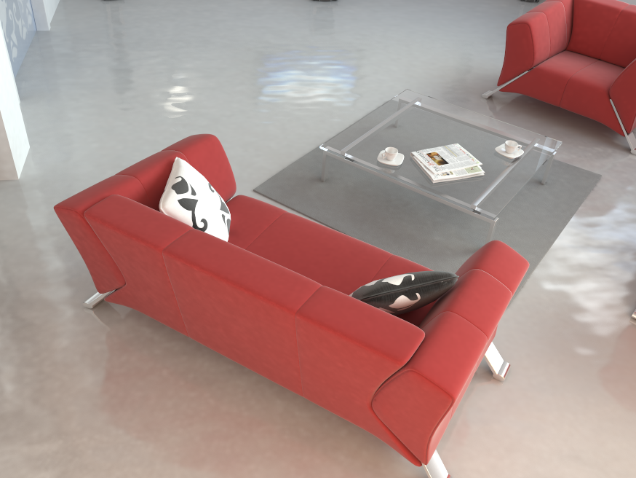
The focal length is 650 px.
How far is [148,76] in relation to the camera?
17.4ft

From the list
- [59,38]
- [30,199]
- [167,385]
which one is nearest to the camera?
[167,385]

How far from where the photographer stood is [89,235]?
267 cm

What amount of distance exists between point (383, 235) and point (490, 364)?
3.59 feet

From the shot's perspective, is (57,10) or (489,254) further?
(57,10)

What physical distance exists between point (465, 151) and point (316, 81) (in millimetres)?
1871

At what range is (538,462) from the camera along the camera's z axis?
2.65 m

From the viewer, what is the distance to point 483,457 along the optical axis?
2.65 meters

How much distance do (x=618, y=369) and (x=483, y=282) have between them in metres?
1.12

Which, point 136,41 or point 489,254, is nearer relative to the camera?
point 489,254

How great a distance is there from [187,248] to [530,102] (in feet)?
12.6

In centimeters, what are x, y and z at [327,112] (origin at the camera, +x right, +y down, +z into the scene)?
(8, -97, 498)

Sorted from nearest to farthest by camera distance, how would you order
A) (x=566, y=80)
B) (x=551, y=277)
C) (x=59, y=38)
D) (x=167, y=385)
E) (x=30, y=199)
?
(x=167, y=385) < (x=551, y=277) < (x=30, y=199) < (x=566, y=80) < (x=59, y=38)

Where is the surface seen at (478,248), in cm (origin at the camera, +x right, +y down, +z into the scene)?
(93, 5, 375)

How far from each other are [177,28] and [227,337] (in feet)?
14.4

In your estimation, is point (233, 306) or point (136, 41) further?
point (136, 41)

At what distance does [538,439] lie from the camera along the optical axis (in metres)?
2.74

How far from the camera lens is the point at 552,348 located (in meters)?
3.17

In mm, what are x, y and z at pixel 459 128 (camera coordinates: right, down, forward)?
(932, -726, 4285)

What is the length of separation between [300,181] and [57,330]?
1.79 metres

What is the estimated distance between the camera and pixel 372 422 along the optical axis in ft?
7.99

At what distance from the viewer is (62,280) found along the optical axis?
3.32 meters

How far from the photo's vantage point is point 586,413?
9.40 feet
